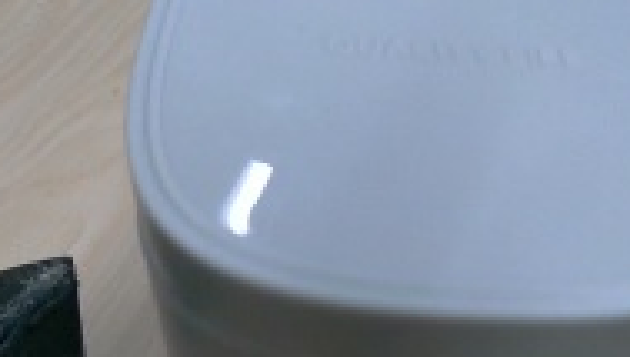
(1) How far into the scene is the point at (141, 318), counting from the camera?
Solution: Maybe 0.193 m.
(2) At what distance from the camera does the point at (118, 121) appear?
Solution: Approximately 0.243 m.
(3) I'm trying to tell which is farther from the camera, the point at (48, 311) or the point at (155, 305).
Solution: The point at (155, 305).
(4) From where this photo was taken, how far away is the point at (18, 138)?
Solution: 0.236 m or so.
